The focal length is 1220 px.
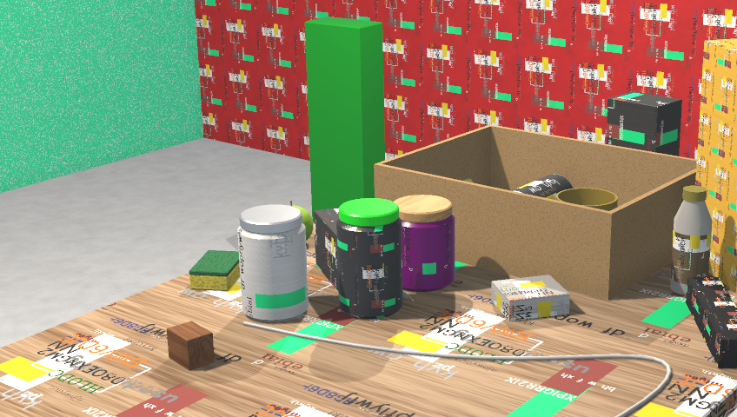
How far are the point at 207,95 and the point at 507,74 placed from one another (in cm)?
166.0

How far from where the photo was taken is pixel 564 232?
161.6 centimetres

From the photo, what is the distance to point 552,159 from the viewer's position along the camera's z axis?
1952mm

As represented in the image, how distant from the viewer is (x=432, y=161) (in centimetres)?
190.8

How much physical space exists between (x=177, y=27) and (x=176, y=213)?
46.23 inches

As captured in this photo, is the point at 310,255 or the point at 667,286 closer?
the point at 667,286

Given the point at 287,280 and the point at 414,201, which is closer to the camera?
the point at 287,280

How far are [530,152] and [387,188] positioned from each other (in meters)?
0.298

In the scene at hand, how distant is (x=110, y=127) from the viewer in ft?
16.976

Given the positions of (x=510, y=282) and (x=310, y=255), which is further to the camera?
(x=310, y=255)

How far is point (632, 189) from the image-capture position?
187.0 cm

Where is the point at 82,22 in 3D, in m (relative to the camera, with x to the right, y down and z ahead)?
(-1.170, -0.762, 4.965)

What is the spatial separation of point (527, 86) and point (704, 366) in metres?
3.012

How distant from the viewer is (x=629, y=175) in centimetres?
186.7

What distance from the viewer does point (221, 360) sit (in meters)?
1.446

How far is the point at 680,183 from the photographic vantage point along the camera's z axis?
1.700 metres

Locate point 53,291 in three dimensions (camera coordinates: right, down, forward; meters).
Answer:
(-0.982, 0.259, 3.790)

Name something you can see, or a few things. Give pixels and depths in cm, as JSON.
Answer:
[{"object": "block", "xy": [190, 345], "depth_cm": 141.5}, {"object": "sponge", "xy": [215, 271], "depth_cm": 165.6}]
